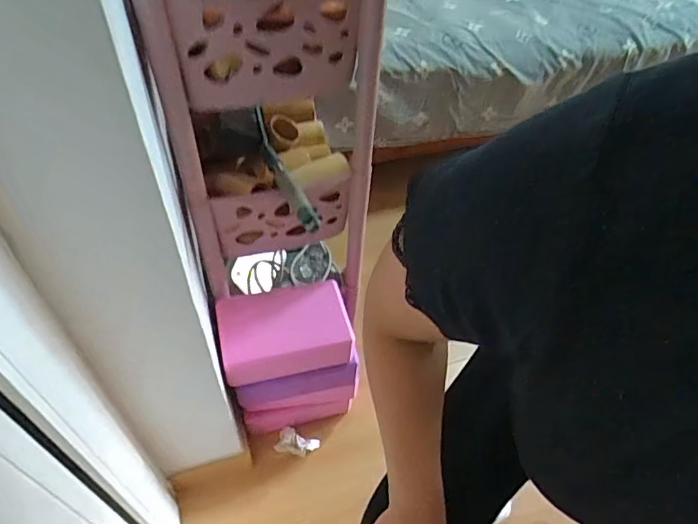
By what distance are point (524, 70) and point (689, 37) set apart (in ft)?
1.581

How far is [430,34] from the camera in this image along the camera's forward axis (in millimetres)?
1258

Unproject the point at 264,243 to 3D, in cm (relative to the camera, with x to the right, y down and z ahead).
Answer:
(-14.6, -3.2, 86.5)

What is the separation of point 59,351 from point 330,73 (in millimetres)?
470

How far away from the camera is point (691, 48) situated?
54.01 inches

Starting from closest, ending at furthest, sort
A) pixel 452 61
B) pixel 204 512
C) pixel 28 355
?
pixel 28 355 < pixel 204 512 < pixel 452 61

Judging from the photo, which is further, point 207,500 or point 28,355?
point 207,500

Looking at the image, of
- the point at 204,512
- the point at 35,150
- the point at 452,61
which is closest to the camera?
the point at 35,150

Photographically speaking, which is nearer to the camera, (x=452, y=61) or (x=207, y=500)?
(x=207, y=500)

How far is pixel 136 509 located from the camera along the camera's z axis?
692mm

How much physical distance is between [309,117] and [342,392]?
55.5cm

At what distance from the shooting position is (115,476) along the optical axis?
0.633m

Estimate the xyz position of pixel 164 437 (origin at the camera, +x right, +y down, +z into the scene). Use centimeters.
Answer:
(-31.2, 29.7, 84.6)

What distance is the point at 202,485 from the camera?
0.965 meters

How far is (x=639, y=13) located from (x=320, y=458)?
1434mm

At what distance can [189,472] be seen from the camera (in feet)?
3.166

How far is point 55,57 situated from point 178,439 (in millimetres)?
642

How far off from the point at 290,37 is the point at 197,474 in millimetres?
806

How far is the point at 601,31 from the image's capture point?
132.3 cm

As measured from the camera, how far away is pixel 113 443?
636mm

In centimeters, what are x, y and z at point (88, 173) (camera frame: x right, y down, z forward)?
(-28.7, -9.8, 55.2)

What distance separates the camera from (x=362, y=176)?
0.849 m
